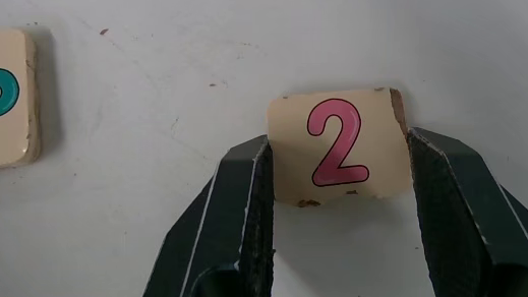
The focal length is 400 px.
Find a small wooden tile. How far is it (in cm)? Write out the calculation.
Location: (6, 93)
Endpoints: (7, 30), (7, 166)
Size in pixels = 166 - 30 = 136 px
Actual size ~ 3.5 cm
Depth = focal length * actual size / size in pixels = 400 * 3.5 / 136 = 10.3 cm
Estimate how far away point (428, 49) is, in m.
0.109
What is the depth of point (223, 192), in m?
0.072
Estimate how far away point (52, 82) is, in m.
0.102
